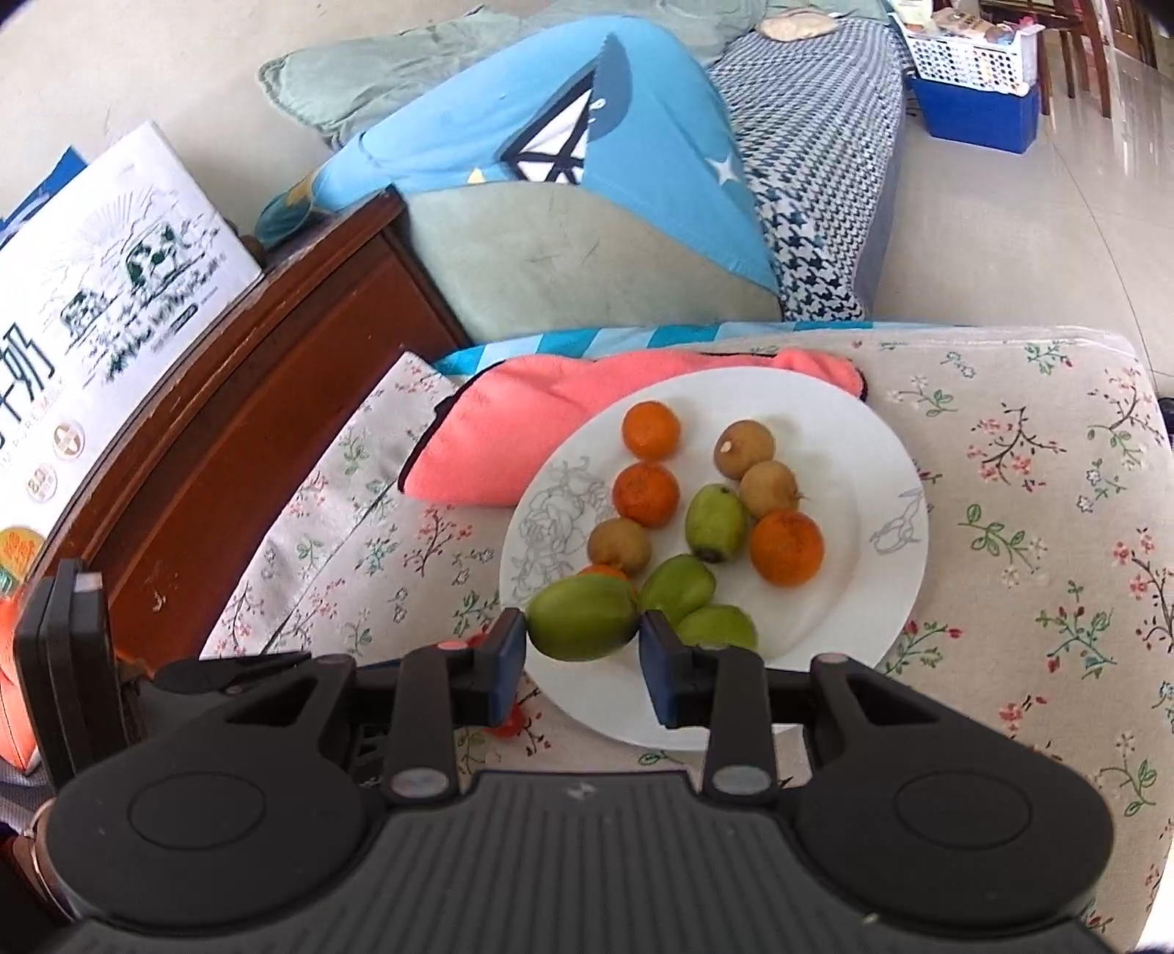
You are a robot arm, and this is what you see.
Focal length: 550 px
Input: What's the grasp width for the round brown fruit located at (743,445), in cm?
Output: roughly 2.1 cm
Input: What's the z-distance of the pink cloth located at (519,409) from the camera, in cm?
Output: roughly 35.1 cm
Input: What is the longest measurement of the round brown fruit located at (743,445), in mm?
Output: roughly 31 mm
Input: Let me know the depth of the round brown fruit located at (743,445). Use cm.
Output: roughly 24.3 cm
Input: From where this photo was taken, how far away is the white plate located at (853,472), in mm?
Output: roughly 232 mm
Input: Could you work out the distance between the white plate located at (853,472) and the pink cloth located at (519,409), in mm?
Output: roughly 209 mm
